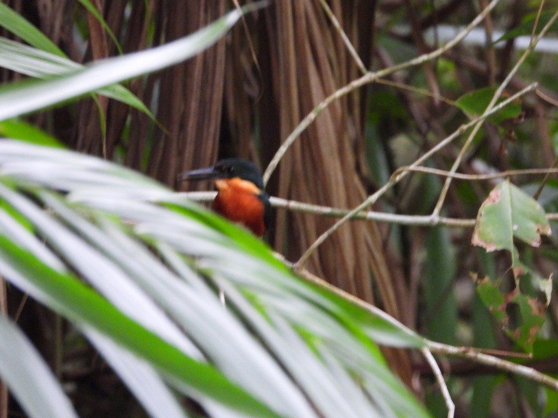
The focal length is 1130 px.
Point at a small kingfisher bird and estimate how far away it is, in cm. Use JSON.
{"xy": [237, 192], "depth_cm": 68.8}
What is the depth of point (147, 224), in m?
0.31
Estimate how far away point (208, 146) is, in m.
0.53
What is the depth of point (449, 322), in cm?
72.8
